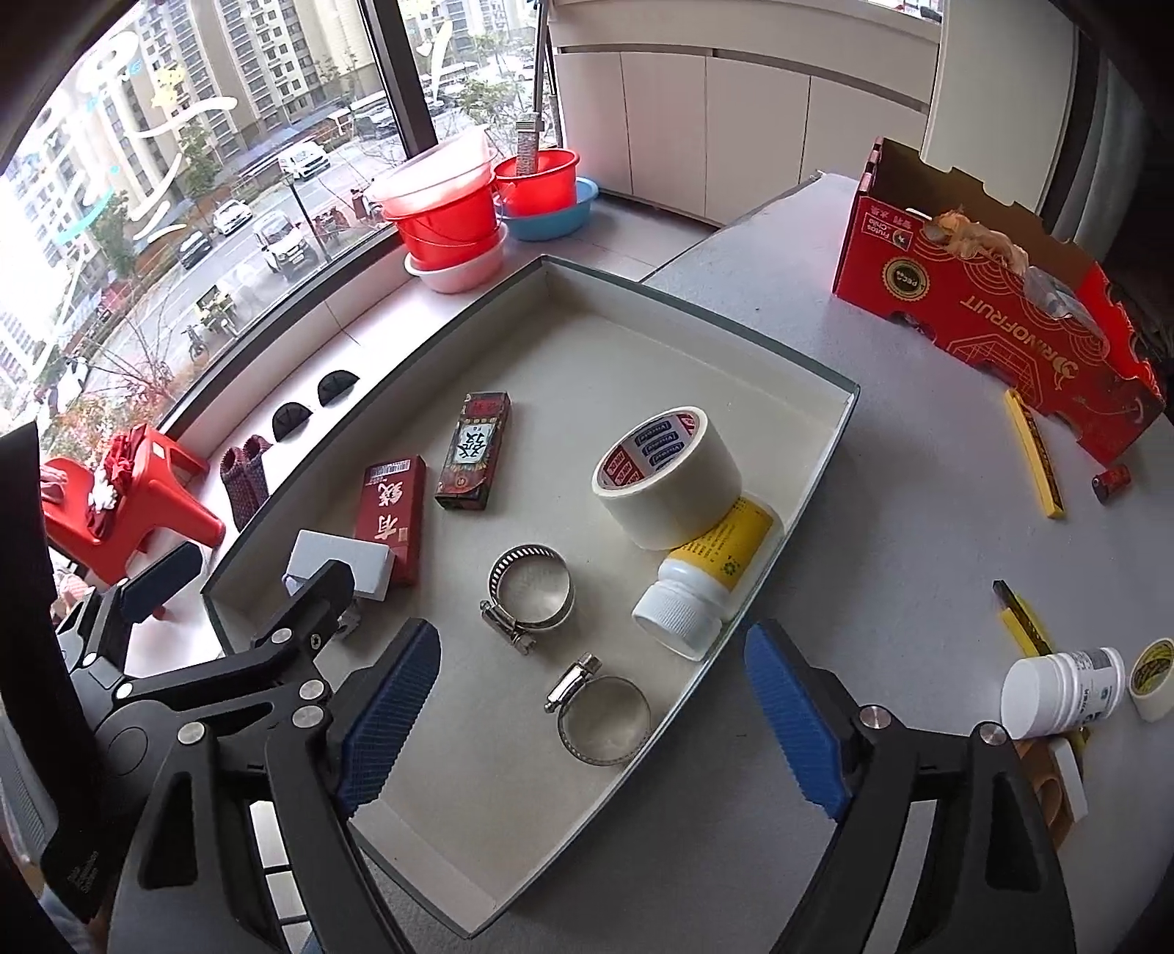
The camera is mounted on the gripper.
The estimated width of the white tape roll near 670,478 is 4.8 cm.
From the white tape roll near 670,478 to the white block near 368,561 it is 13.0 cm.
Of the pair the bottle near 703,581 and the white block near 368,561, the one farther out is the white block.
